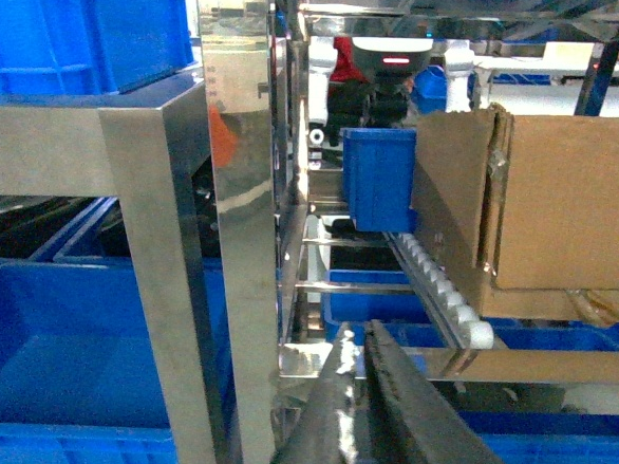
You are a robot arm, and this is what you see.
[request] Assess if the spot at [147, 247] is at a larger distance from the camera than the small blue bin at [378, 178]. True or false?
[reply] false
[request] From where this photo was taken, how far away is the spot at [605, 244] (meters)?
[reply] 0.386
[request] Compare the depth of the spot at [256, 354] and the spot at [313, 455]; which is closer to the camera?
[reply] spot at [313, 455]
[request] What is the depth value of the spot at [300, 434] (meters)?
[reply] 0.067
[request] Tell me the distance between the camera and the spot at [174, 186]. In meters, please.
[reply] 0.270
